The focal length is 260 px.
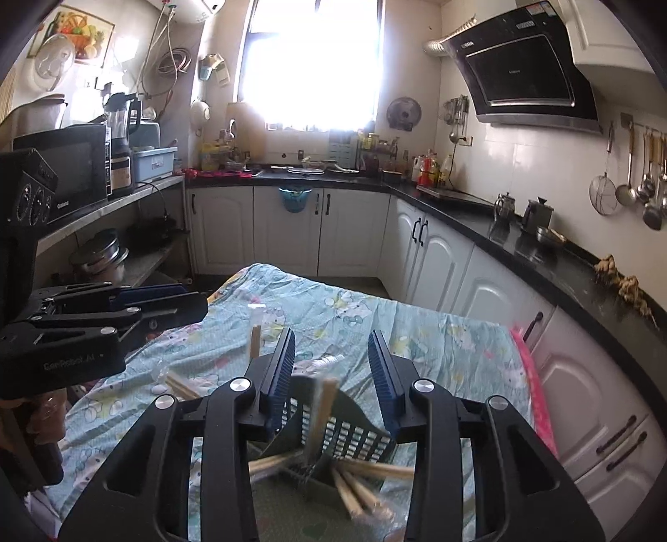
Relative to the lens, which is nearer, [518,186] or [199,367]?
[199,367]

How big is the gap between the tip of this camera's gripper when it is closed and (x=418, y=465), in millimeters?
80

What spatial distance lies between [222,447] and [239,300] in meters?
0.564

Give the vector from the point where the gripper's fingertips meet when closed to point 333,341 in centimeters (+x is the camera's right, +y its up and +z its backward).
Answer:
(0.3, -9.5, -35.8)

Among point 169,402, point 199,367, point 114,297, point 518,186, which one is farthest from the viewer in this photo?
point 518,186

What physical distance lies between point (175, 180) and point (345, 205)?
0.991m

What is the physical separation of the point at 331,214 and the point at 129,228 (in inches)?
48.24

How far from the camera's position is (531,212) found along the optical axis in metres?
0.836

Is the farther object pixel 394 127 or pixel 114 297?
pixel 394 127

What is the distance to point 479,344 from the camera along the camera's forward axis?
19.35 inches

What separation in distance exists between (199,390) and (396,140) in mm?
2042

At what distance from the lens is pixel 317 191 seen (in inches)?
55.83

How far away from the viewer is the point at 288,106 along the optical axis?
5.446 ft

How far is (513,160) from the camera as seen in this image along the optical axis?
1056mm

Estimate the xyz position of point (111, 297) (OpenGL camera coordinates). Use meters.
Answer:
(-0.152, -0.016, -0.128)

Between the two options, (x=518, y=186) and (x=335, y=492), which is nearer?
(x=335, y=492)

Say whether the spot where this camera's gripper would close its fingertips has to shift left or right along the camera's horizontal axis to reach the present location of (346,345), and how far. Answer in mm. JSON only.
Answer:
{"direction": "right", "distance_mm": 28}

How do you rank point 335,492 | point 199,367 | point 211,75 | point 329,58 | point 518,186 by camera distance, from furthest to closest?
point 329,58 > point 211,75 > point 518,186 > point 199,367 > point 335,492

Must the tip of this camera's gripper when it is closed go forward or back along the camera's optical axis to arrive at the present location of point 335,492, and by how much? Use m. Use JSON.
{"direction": "forward", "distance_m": 0.036}

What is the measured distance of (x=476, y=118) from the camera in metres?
1.290

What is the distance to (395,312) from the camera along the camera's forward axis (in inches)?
23.33

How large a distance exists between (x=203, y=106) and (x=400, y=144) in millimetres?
1516

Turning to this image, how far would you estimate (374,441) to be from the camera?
0.219 m

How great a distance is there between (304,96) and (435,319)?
6.202ft

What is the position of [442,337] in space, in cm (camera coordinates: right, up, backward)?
(24.3, -13.9, -51.1)

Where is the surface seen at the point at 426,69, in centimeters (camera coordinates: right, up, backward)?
(80.6, 172.7, -153.8)

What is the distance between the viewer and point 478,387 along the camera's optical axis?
0.383 meters
